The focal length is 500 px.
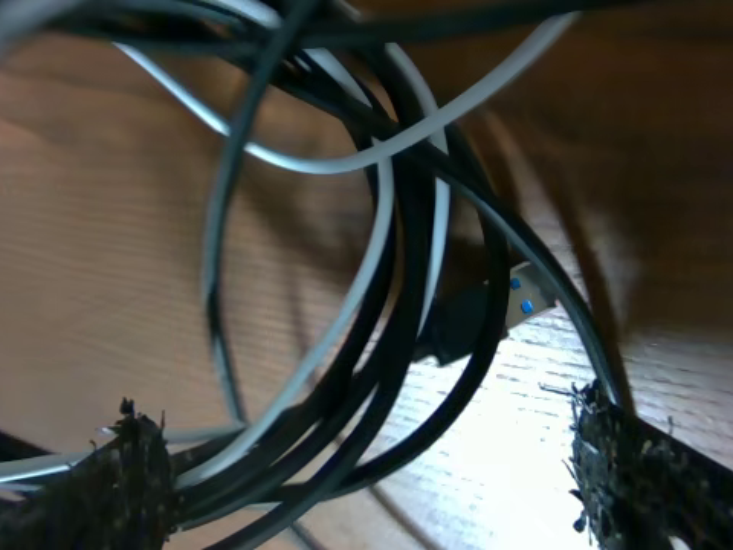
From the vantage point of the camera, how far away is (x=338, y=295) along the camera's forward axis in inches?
5.80

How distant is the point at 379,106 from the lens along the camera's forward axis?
120mm

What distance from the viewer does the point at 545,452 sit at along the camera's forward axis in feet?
0.430

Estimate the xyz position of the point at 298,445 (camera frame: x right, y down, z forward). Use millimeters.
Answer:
(-19, 47, 135)

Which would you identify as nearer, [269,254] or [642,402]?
[642,402]

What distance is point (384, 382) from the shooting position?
128mm

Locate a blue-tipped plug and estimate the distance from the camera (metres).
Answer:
[477, 318], 0.126 metres

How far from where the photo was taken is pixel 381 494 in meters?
0.161

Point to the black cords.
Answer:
(408, 275)

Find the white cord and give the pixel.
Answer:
[318, 161]

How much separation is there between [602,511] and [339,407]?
6.6 cm

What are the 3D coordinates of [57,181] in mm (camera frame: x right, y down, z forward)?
(-123, -37, 193)

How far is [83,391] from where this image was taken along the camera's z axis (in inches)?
8.86

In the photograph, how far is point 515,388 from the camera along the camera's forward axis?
13.0cm

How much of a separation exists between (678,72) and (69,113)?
0.191 m

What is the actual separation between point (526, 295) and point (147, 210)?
0.131m

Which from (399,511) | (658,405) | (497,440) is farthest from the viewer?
(399,511)

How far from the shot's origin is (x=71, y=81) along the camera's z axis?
17.5 centimetres

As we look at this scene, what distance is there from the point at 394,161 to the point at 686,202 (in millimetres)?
63
